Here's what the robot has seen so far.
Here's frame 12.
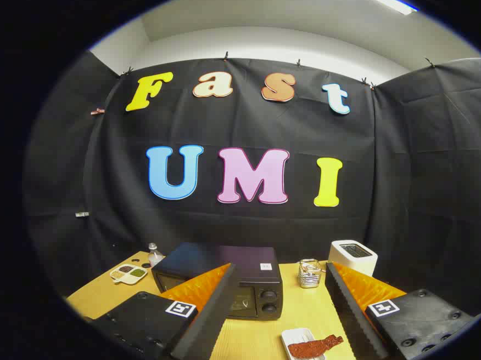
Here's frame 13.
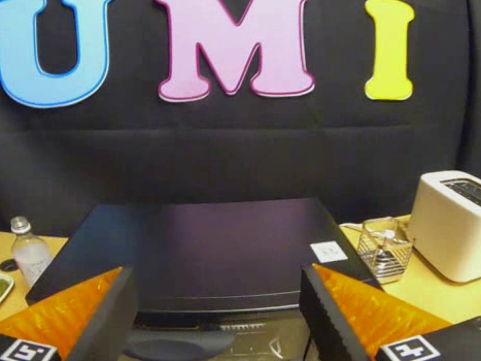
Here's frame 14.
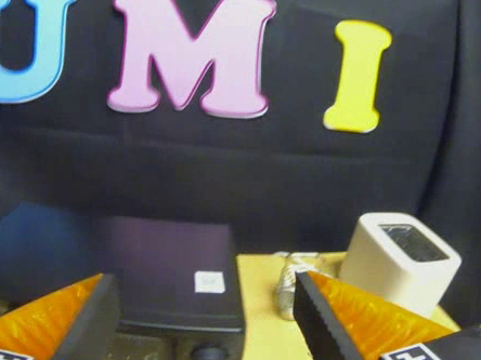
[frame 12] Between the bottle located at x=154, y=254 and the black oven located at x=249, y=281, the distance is 372 mm.
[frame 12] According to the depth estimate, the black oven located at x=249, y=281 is 336 mm from the camera.
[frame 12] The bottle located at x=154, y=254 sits 522 mm from the camera.
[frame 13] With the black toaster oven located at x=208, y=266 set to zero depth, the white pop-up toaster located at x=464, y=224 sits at 126 mm.
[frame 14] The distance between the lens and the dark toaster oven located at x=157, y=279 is 352 mm.
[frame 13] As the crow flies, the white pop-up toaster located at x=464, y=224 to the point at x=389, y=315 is 455 mm.
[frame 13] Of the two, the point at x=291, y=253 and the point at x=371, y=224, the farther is the point at x=371, y=224.
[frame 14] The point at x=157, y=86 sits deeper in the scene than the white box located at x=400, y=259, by 295 mm.
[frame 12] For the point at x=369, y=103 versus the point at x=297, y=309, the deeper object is the point at x=369, y=103.
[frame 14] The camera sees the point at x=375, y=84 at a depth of 867 mm.
